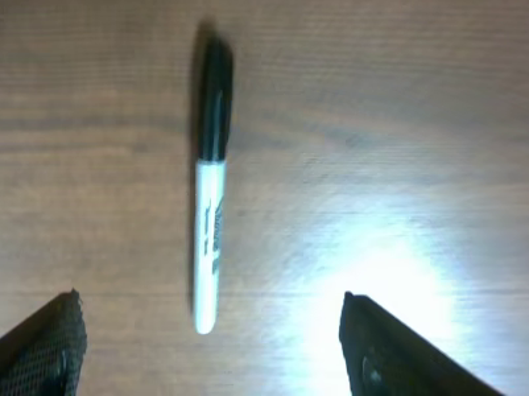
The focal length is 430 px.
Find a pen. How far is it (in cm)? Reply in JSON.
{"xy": [217, 73], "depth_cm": 17.7}
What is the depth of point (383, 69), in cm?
18.1
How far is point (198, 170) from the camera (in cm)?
18.6
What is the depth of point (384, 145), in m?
0.189
